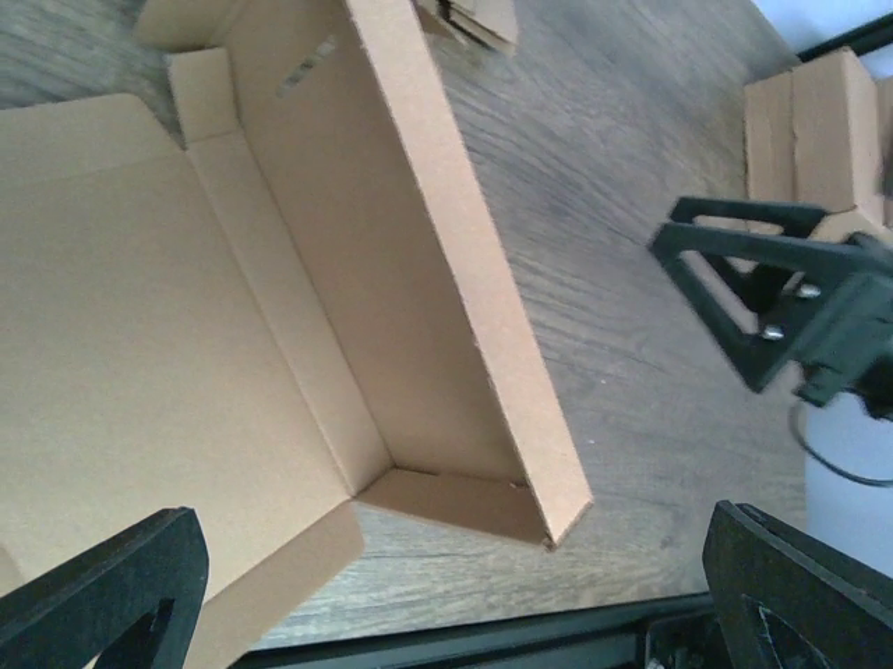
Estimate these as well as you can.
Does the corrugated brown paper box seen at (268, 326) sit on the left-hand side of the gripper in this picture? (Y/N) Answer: Y
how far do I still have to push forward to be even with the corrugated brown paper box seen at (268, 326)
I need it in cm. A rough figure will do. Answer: 18
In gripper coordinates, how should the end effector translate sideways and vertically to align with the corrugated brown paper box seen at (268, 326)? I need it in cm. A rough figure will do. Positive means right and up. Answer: -9, -4
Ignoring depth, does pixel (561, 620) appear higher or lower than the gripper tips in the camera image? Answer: lower
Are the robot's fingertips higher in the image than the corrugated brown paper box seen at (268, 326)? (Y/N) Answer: N
